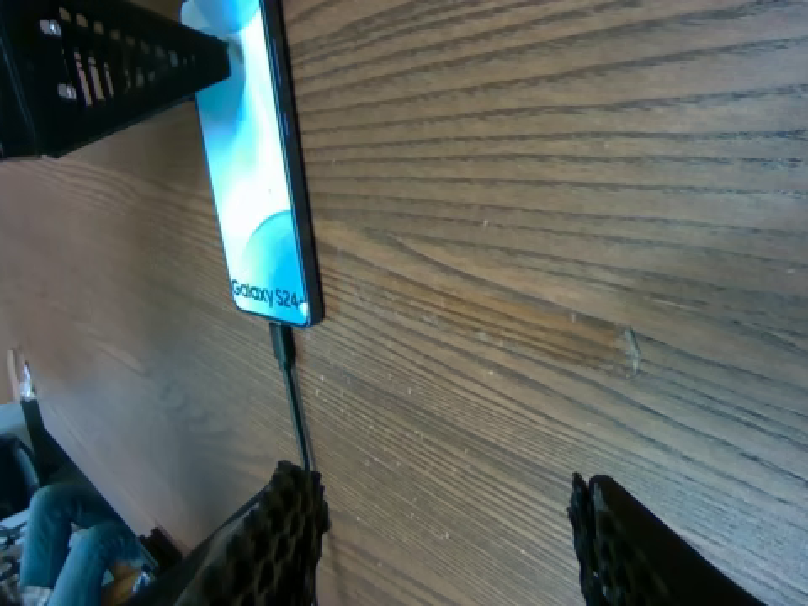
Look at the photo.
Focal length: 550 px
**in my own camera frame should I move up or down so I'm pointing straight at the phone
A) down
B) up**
B)

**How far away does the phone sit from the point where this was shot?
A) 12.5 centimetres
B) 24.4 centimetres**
B)

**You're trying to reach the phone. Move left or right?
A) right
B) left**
B)

